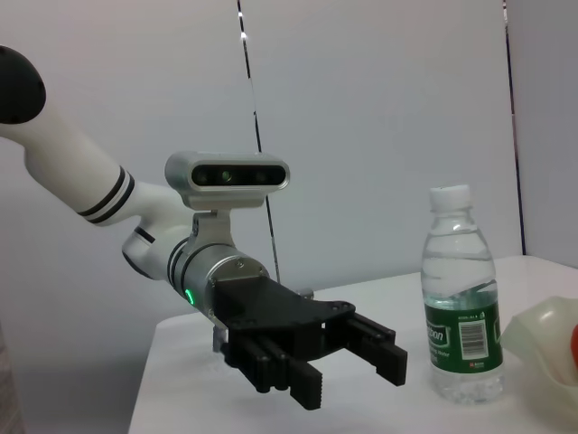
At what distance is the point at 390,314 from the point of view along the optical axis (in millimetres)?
700

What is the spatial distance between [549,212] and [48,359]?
2.536ft

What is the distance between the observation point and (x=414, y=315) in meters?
0.684

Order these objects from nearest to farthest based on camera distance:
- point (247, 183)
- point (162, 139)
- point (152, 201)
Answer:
point (247, 183), point (152, 201), point (162, 139)

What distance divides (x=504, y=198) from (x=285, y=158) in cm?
35.8

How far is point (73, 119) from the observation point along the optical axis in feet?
2.588

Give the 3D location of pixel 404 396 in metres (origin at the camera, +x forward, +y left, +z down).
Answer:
(0.484, -0.096, 0.157)

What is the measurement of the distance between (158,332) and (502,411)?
47.7cm

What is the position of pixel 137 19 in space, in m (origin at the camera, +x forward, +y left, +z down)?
(0.783, 0.223, -0.282)

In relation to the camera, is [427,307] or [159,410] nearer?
[427,307]

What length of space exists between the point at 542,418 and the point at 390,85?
550 mm

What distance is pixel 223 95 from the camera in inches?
32.04

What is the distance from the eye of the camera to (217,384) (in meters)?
0.560

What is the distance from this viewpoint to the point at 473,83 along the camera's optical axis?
2.791 ft

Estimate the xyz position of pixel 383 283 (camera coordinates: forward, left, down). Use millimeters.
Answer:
(839, -135, 100)

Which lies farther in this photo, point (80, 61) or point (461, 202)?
point (80, 61)

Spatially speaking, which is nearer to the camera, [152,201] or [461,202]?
[461,202]

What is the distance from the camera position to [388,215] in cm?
87.0

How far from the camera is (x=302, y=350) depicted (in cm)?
34.0

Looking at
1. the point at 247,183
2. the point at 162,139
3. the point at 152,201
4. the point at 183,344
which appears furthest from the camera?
the point at 162,139

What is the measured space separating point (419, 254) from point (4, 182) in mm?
626

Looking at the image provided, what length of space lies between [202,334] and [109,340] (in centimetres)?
19.1

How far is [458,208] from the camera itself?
441 millimetres
